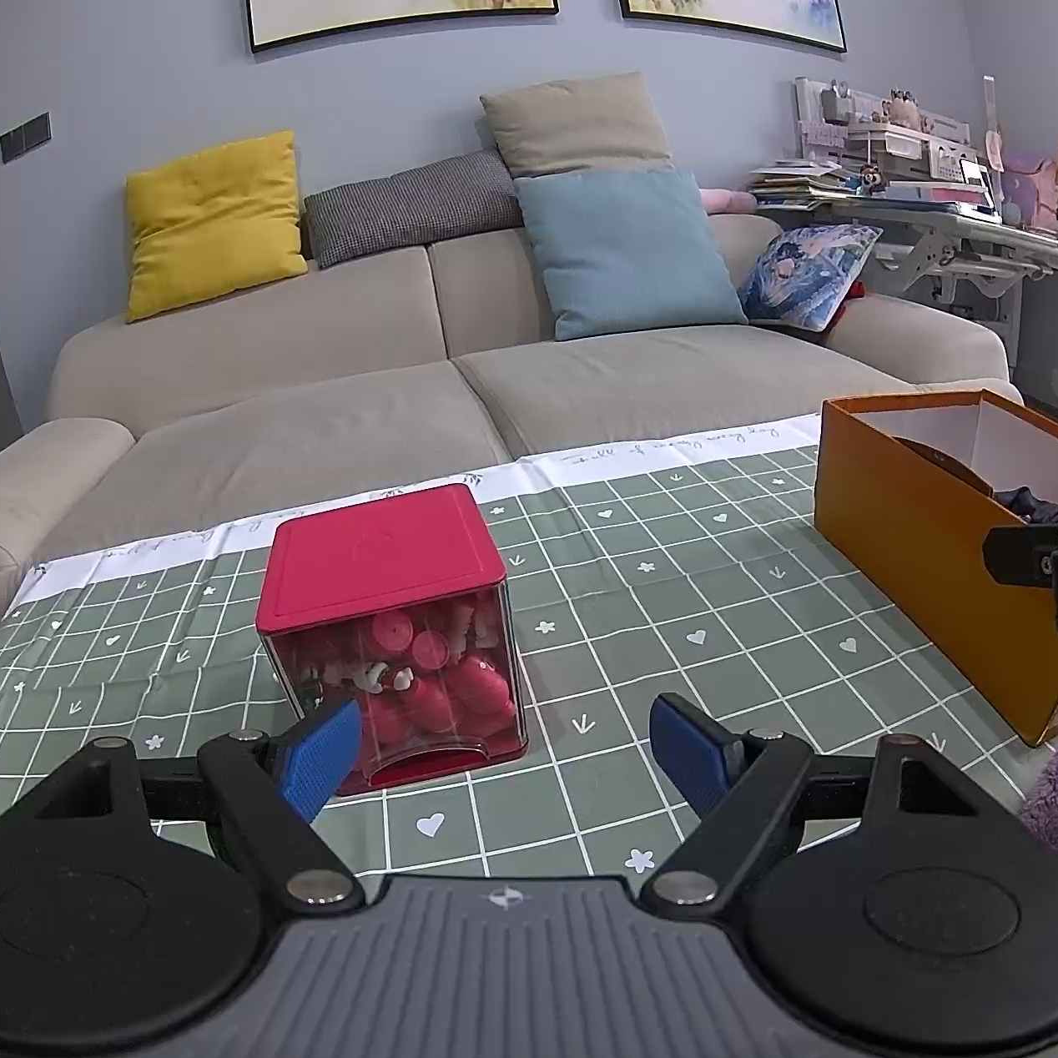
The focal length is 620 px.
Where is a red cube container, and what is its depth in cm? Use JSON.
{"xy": [383, 600], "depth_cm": 27.4}
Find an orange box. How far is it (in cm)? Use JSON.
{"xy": [893, 510], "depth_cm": 37.6}
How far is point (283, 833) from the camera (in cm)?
6.8
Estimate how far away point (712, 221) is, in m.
1.365
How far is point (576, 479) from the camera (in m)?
0.648
